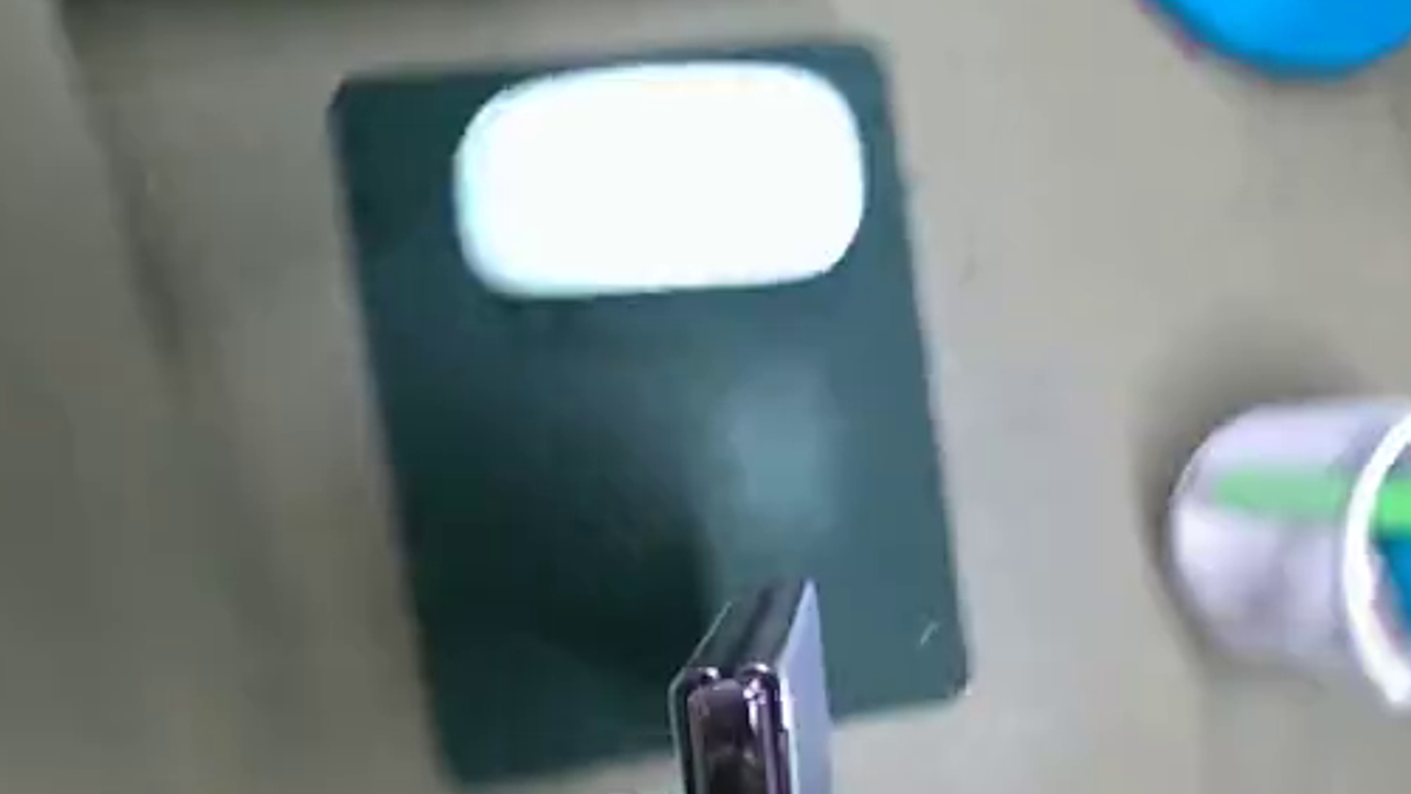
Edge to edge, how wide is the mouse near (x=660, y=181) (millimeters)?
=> 62 millimeters
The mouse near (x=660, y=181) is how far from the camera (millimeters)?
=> 297 millimeters
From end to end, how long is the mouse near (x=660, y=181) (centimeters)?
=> 11.5 centimeters
